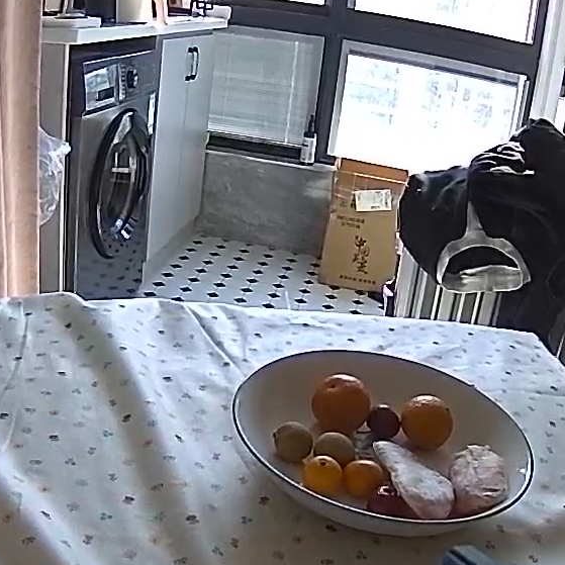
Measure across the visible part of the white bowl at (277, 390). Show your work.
True span ≈ 20.3 cm
Edges: (233, 407), (531, 481)
Apparent span = √((531 - 233)² + (481 - 407)²) = 307 px
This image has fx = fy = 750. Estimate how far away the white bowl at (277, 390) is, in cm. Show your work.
Distance from the camera = focal length · true span / apparent span = 750 · 20.3 / 307 = 49.6 cm
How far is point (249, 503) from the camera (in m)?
0.462
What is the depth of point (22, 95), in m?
1.358
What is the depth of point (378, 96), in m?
2.821
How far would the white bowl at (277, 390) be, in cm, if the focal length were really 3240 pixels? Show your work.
Distance from the camera = focal length · true span / apparent span = 3240 · 20.3 / 307 = 214.2 cm
